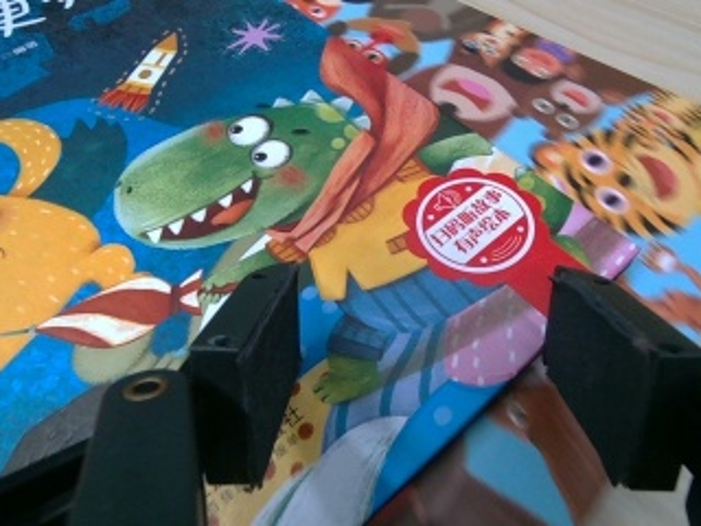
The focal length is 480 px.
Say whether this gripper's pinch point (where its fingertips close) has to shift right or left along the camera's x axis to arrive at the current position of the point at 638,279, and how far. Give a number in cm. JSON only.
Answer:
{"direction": "right", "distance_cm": 5.9}

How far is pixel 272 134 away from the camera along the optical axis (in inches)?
5.80

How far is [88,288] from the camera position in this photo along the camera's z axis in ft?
0.360

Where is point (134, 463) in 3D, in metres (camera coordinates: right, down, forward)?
(-0.023, 0.021, 0.052)

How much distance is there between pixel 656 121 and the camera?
0.479 feet

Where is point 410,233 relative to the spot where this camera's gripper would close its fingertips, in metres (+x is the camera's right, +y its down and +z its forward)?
(0.000, -0.014, 0.001)

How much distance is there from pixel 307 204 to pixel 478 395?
0.063 meters

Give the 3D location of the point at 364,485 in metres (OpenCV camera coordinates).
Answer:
(0.003, 0.046, 0.098)

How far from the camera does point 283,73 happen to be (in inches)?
6.61

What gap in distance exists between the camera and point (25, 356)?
0.100 m

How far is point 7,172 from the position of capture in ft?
0.470

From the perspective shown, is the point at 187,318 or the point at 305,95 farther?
the point at 305,95

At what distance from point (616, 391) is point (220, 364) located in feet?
0.192

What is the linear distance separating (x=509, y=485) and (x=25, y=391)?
0.324ft

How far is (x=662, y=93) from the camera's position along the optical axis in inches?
6.01

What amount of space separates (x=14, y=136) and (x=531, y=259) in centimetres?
16.1

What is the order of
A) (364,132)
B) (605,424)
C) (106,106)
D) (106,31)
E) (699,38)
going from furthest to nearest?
(699,38) > (106,31) > (106,106) > (364,132) > (605,424)

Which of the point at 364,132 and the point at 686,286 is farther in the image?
the point at 364,132

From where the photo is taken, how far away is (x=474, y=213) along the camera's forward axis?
11.6cm

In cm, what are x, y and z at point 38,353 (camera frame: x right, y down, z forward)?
(-6.4, 1.9, 10.0)

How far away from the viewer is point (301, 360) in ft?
0.314

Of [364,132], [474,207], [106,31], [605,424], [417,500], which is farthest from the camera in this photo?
[106,31]

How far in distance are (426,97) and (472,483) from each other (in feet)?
0.397

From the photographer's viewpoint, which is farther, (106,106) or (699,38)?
(699,38)

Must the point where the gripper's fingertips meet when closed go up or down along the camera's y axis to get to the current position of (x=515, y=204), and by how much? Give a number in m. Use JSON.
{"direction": "up", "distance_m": 0.021}

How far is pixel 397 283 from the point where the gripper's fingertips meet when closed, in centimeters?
1.0
